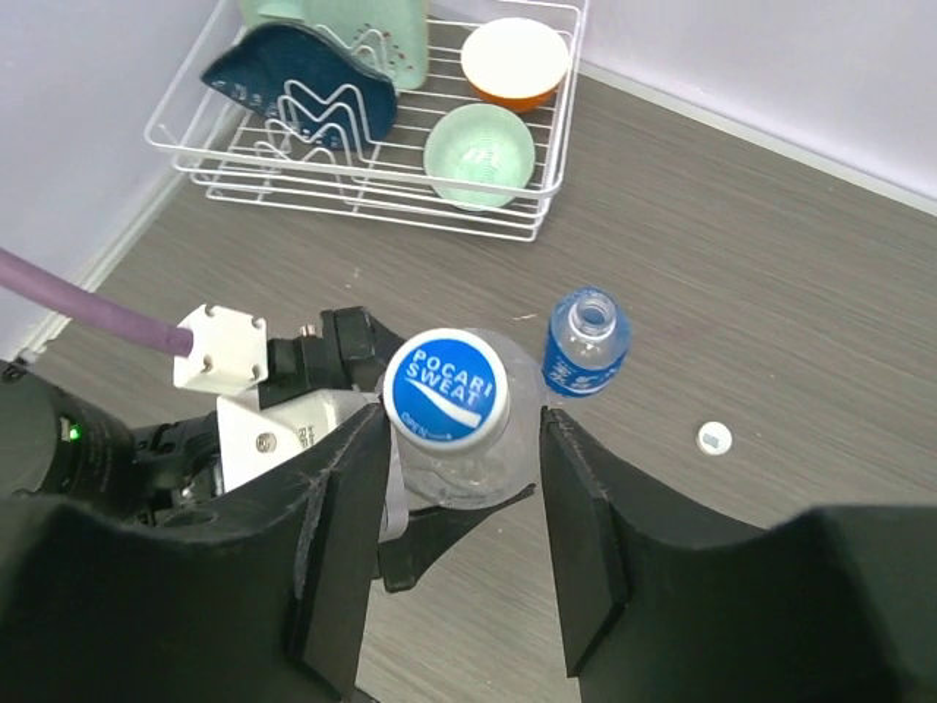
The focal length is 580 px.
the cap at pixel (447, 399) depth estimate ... 5.3 in.
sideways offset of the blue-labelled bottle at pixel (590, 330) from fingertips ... 3.3 in right.
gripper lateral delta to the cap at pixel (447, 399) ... 0.1 in left.
